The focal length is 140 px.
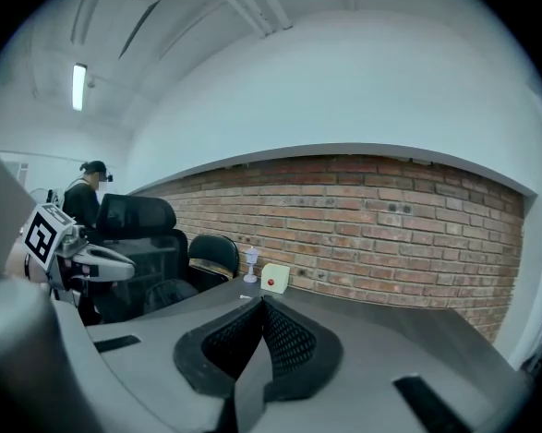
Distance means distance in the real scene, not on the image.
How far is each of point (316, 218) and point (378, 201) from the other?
29.8cm

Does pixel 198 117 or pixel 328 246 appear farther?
pixel 198 117

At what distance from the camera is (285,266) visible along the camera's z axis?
2.284 ft

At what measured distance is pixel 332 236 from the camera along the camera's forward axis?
0.620 metres

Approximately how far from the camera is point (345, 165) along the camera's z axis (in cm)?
61.5

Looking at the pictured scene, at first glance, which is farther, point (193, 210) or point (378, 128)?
point (193, 210)

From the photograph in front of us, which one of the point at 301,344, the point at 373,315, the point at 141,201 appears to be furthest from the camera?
the point at 141,201

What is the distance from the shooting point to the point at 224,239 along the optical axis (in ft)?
2.789

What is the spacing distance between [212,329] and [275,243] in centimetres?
68.9

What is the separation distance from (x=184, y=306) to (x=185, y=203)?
96.3 cm

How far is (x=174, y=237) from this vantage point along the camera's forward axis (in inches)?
23.72

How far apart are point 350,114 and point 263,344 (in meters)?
0.886

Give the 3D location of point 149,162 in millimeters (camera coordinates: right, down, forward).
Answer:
(-1562, -733, 1391)

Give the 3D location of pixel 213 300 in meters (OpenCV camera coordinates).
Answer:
(-0.228, 0.335, 0.476)

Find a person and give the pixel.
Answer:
(86, 197)

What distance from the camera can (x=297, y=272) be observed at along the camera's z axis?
0.672 metres

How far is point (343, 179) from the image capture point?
618 mm

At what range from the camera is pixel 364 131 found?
0.461 m
